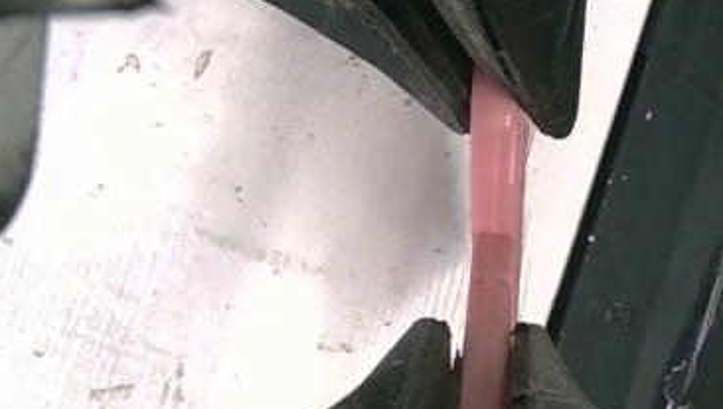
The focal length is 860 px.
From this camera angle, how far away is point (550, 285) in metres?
0.34

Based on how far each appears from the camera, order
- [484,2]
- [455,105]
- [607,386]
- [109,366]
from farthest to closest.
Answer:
[607,386], [109,366], [455,105], [484,2]

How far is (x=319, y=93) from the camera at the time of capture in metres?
0.33

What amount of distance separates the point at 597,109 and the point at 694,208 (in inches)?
2.37

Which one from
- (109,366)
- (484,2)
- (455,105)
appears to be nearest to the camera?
(484,2)

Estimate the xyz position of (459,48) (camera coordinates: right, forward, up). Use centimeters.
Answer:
(1.9, 16.0, 2.9)

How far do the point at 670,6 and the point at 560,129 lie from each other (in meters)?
0.21

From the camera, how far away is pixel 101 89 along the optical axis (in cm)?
31.9

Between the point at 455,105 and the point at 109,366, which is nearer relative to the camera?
the point at 455,105

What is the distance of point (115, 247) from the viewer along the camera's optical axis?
0.32 m

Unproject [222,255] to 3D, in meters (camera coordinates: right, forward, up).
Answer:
(-0.049, 0.324, -0.019)

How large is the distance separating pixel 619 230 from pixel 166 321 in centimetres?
17.9

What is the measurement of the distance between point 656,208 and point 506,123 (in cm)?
20.1

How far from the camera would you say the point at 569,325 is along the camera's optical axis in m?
0.34

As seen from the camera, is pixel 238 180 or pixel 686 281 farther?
pixel 686 281

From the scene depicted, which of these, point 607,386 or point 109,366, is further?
point 607,386

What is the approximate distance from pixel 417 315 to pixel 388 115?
78mm

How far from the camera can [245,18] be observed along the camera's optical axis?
0.33m

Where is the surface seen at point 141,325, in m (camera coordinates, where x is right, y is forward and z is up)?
(-0.076, 0.319, -0.043)

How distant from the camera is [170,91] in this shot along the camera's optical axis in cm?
32.3

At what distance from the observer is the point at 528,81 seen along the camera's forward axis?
150 mm

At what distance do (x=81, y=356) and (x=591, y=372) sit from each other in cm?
19.2

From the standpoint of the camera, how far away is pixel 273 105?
32.7cm
